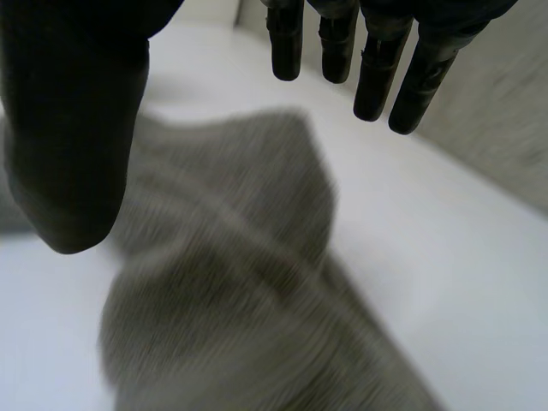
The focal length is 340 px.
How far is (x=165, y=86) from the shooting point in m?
0.549

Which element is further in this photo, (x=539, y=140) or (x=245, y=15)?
(x=245, y=15)

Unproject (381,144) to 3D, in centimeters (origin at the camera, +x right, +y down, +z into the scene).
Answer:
(19.4, -10.3, 59.1)

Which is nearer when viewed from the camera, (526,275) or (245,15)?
(526,275)

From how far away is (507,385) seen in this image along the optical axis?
10.19 inches

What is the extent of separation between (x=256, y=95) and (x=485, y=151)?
0.416m

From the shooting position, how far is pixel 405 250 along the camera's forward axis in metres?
0.372

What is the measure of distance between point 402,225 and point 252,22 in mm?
738

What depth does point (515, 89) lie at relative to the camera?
0.536 meters

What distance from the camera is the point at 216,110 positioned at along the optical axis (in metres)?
0.523

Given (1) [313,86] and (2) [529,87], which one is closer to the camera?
(2) [529,87]

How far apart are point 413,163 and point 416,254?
0.812 feet

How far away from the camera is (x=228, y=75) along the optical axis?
635 mm

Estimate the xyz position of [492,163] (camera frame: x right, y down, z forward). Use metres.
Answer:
(0.387, -0.068, 0.584)

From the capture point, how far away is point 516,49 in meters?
0.522

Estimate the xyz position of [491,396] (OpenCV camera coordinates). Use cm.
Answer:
(16.3, 14.3, 24.7)

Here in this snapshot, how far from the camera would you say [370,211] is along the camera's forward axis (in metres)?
0.411

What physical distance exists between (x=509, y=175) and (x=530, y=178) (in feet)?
0.094

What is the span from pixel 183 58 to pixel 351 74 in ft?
1.153

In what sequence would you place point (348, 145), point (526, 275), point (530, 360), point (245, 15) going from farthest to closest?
1. point (245, 15)
2. point (348, 145)
3. point (526, 275)
4. point (530, 360)

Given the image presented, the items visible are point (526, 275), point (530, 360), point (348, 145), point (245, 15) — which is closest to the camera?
point (530, 360)

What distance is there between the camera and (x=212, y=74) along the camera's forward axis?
62.2 centimetres

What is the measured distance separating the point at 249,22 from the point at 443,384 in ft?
3.035
